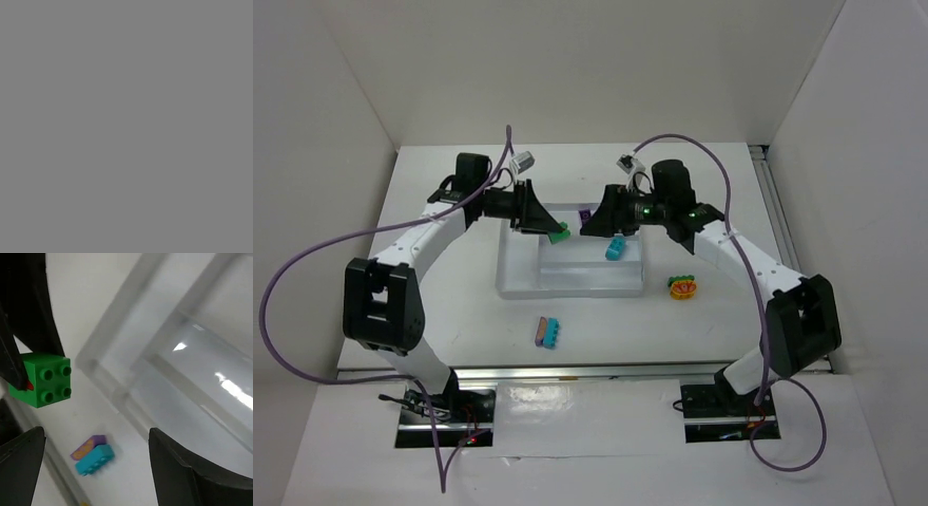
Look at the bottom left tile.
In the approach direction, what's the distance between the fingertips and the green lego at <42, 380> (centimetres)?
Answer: 3.6
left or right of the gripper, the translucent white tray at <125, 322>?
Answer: right
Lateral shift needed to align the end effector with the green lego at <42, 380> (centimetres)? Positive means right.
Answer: -3.7
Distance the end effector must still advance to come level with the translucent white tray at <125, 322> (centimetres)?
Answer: 29.0
